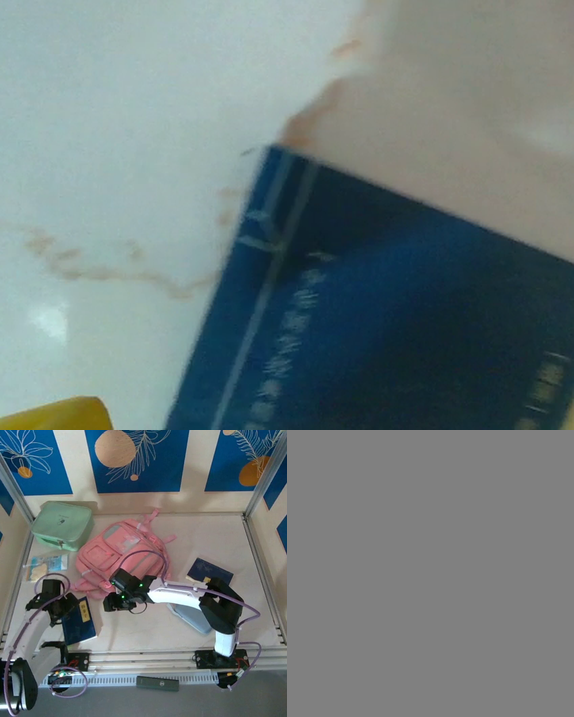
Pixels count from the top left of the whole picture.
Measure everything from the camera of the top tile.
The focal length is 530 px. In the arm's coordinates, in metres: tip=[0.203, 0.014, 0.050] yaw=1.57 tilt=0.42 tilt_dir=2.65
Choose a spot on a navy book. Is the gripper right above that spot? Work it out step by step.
Navy book: pixel (434, 351)
Where the gripper would land: (338, 368)
Offset right in the picture ≈ 0.022 m
Offset up in the picture ≈ 0.003 m
Picture right, in the arm's axes = (cos(yaw), sin(yaw)) = (cos(1.57), sin(1.57)) = (0.001, 1.000)
Picture up, in the arm's axes = (-sin(yaw), cos(yaw)) = (-1.000, 0.001)
Move = offset right × picture right + offset up × picture up = 0.022 × (0.001, 1.000) + 0.003 × (-1.000, 0.001) = (-0.003, 0.022) m
Target = tip + move = (0.203, 0.014) + (-0.003, 0.022) = (0.200, 0.036) m
Distance to move = √((-0.003)² + 0.022²) = 0.022 m
Lined up (within 0.02 m)? 0.022 ≥ 0.02, so no
